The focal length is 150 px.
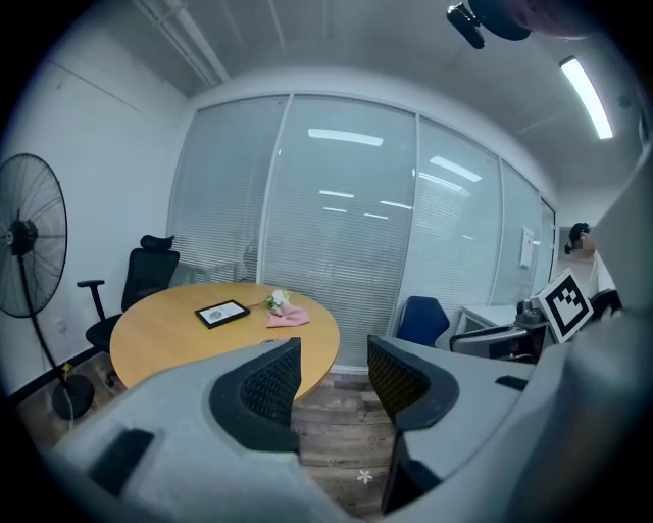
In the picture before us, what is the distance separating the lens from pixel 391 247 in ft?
3.501

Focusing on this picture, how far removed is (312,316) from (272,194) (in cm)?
88.4

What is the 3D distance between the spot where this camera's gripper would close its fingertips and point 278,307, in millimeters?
653

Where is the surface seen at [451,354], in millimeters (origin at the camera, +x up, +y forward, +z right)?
(-43, 54, 56)

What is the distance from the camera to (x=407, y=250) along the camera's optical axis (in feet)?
3.454

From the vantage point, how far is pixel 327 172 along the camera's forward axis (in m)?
1.010

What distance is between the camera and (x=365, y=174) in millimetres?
1006

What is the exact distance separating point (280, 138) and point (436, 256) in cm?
151.5

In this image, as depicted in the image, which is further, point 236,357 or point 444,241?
point 444,241

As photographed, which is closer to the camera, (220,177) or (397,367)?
(397,367)

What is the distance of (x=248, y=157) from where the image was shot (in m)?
1.003

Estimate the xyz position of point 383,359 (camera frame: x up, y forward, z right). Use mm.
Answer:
(-55, 76, 30)

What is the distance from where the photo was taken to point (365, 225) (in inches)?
41.44

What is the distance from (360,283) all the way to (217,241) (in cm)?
118.0

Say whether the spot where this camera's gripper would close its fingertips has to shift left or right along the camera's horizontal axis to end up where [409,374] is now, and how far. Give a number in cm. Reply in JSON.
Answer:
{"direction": "right", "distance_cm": 2.6}

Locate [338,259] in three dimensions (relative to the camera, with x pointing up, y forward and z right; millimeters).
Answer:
(17, 1087, 59)

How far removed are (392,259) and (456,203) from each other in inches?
29.31

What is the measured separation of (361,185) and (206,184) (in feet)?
4.192

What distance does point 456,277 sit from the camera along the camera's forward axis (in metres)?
1.074

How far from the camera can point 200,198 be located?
1035mm

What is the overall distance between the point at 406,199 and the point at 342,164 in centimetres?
53.3

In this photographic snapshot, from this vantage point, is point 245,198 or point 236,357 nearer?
point 236,357

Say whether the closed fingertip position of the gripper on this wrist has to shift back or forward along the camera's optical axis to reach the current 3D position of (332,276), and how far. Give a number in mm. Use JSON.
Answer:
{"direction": "forward", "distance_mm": 993}

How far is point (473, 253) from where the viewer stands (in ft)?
3.448

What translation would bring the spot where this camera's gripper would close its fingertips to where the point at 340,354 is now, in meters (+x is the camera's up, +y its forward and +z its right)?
(-0.730, 1.076, 0.080)
